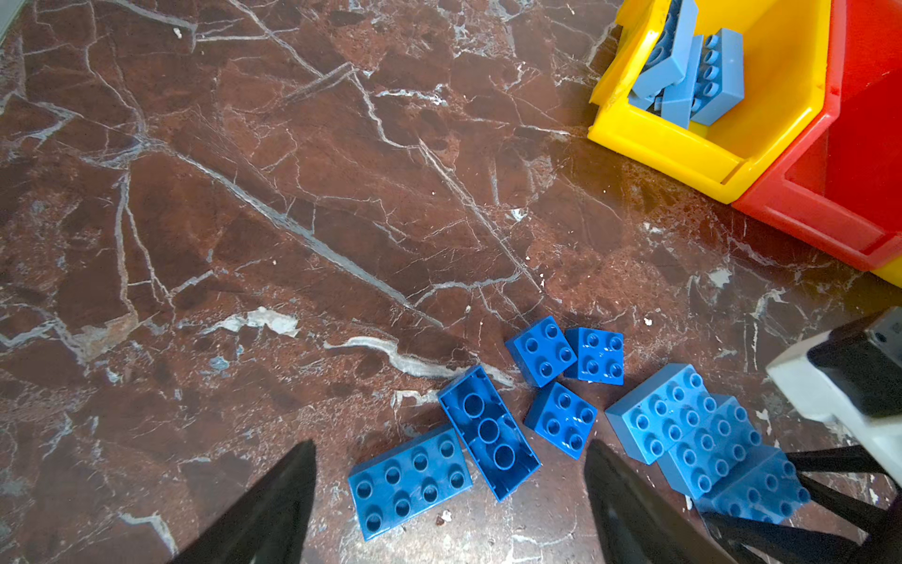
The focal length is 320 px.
- Is it wrong to say the small dark blue lego at (471, 402) isn't to the left of the light blue lego at (672, 404)?
- Yes.
- If the photo is flipped horizontally, on which side of the light blue lego at (672, 404) would the small dark blue lego at (471, 402) appear: left or right?
- Right.
- With the camera turning rightward, would whatever is at the centre of the current view leave the shot earlier or later than the yellow bin at (719, 157)?
- Earlier.
